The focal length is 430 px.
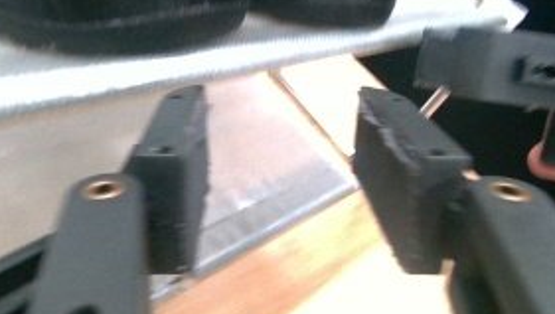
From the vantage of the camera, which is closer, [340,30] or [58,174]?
[340,30]

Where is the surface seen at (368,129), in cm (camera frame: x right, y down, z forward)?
(2.1, -0.7, 10.1)

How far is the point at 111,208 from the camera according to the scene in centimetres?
6.7

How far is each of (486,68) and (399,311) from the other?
0.811 ft

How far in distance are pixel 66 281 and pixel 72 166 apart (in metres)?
0.273

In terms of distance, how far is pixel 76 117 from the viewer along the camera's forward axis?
0.326 meters

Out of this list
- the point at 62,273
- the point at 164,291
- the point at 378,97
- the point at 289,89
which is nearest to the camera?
the point at 62,273

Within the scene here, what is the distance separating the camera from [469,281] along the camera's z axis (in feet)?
0.248

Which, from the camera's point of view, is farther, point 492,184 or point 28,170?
point 28,170

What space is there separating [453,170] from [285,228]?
271 mm

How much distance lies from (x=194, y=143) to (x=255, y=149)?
30.0 centimetres

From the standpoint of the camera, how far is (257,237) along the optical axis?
1.076ft

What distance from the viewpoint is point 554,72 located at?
0.143 m

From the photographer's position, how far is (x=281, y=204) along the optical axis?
14.08 inches

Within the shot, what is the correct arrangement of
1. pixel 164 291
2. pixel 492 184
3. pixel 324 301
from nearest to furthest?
pixel 492 184
pixel 164 291
pixel 324 301

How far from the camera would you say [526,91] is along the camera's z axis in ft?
0.473

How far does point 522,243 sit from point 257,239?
0.274m

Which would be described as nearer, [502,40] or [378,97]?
[378,97]

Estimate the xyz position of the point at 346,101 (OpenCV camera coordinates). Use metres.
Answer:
(0.079, -0.064, 0.498)

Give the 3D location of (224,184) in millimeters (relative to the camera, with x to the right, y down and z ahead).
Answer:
(-43, 22, 346)

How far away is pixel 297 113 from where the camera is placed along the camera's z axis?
44.5cm

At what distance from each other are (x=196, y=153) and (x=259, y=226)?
252 mm

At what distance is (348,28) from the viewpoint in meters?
0.176
